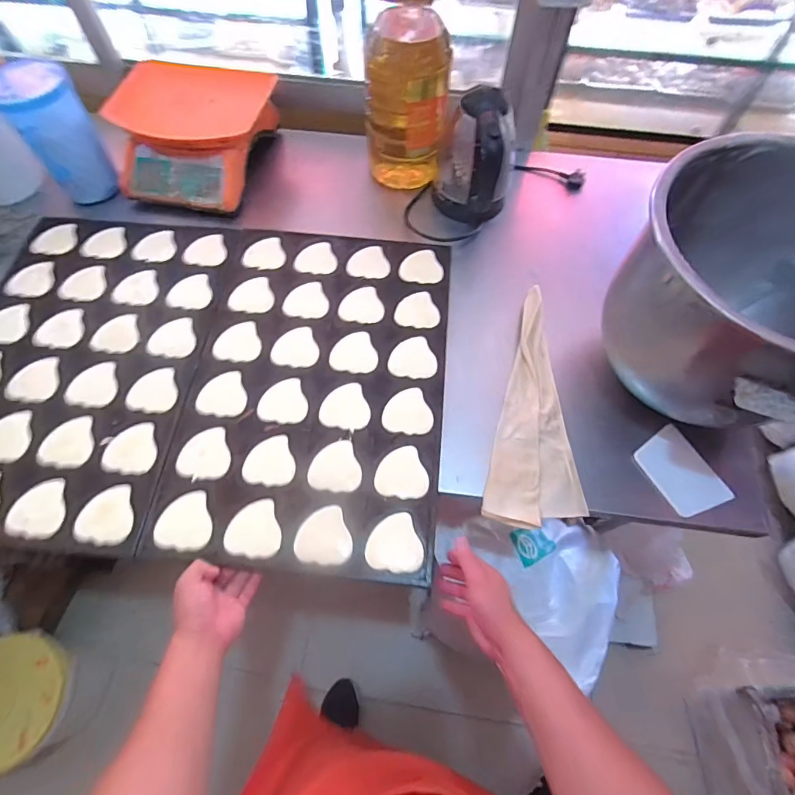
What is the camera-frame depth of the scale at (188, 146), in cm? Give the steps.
Opposite edges: (100, 114), (278, 114)
Physical size across the line of sight ≈ 36.1 cm
Size in pixels = 278 - 100 = 178 px
Focal length ≈ 450 px
Distance from the camera = focal length × physical size / size in pixels = 450 × 36.1 / 178 = 91.3 cm
